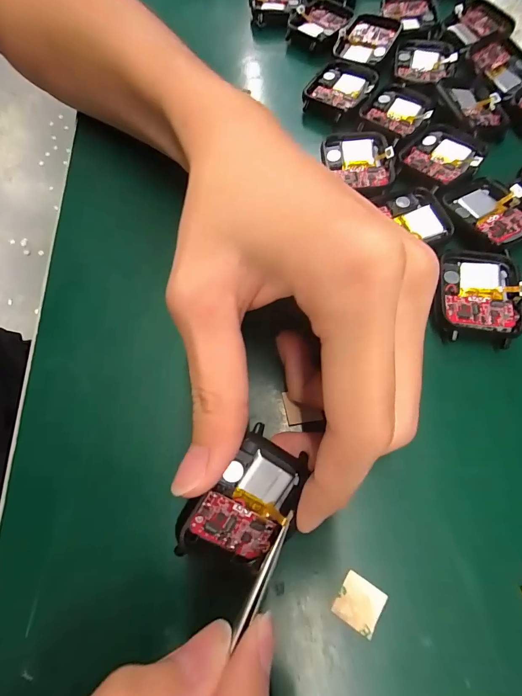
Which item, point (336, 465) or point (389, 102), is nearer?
point (336, 465)

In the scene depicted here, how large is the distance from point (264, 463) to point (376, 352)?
0.06 metres

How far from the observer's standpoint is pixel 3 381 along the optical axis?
28.5cm

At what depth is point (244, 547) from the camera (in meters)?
0.12

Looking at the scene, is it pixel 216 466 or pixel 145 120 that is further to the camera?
pixel 145 120

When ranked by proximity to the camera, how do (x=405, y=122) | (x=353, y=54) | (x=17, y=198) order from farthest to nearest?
(x=17, y=198) > (x=353, y=54) > (x=405, y=122)

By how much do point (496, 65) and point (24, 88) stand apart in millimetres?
1786

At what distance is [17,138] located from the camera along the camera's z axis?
130.4cm

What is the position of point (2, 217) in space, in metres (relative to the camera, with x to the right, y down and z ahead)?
(-0.935, -0.473, 1.203)

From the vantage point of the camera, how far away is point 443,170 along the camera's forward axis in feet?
0.59

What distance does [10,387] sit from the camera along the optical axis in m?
0.29

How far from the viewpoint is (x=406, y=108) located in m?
0.20

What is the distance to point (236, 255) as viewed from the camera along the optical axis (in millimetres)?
105

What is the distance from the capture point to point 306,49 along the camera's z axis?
0.23 meters

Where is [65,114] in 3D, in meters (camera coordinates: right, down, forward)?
(-0.769, -0.920, 1.309)

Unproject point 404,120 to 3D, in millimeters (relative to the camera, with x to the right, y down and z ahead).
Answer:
(86, -136, 198)

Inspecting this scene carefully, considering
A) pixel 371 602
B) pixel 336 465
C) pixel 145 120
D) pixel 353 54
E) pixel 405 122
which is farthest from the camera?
pixel 353 54

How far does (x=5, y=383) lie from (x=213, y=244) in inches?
10.96

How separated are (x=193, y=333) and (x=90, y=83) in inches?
6.80

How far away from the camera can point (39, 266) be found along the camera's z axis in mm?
1101

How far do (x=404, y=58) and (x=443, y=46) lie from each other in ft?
0.09

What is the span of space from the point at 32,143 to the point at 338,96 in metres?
1.56

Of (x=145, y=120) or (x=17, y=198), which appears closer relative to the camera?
(x=145, y=120)
